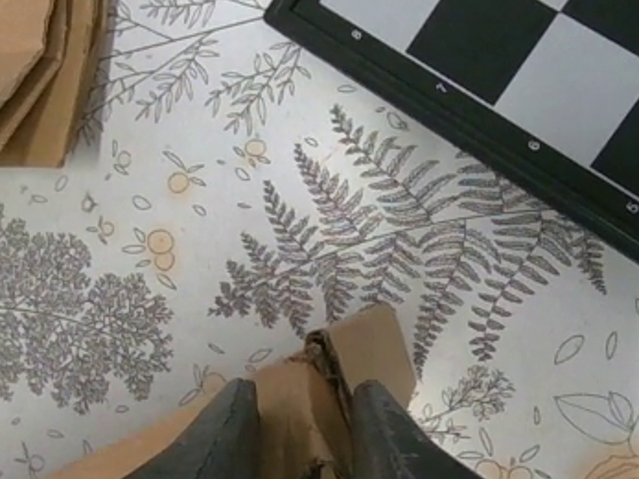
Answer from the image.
(1) How far would I have to move to get from the surface at x=636, y=247 to the surface at x=46, y=131 in a straight line?
Options: 7.6 cm | 12.6 cm | 4.6 cm | 21.0 cm
Solution: 21.0 cm
(2) How far would I have to move to get from the surface at x=628, y=157 to the surface at x=186, y=168 in a straight line?
Options: 65.9 cm | 16.0 cm | 32.4 cm
Solution: 16.0 cm
(3) How far would I have to move to get from the surface at x=210, y=363 to the surface at x=496, y=10 in a straight line?
Options: 10.8 cm | 16.0 cm
Solution: 16.0 cm
(4) For the surface at x=636, y=247 and the surface at x=186, y=168, which is farther from the camera?
Options: the surface at x=186, y=168 | the surface at x=636, y=247
Solution: the surface at x=186, y=168
(5) Give the depth of the surface at x=46, y=131 relative to the camera.
Options: 47.5 cm | 18.9 cm | 30.0 cm
Solution: 30.0 cm
(6) How much more distant than the surface at x=628, y=157 is the surface at x=210, y=363?
Options: 2.2 cm | 5.5 cm | 3.5 cm
Solution: 5.5 cm
(7) From this vantage point, how far off is the surface at x=496, y=10?
Options: 26.1 cm | 13.3 cm
Solution: 26.1 cm
